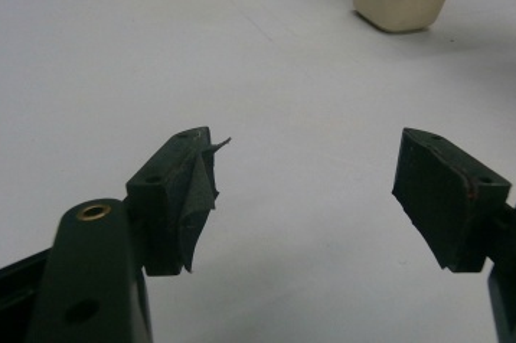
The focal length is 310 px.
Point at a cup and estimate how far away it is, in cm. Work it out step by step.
Position in the image: (399, 12)
Edges: (359, 15), (438, 15)
Apparent span = 438 - 359 = 79 px
Real span ≈ 8.7 cm
Depth = focal length · real span / apparent span = 310 · 8.7 / 79 = 34.1 cm
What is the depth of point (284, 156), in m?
0.190
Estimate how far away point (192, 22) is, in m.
0.300
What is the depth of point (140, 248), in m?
0.073
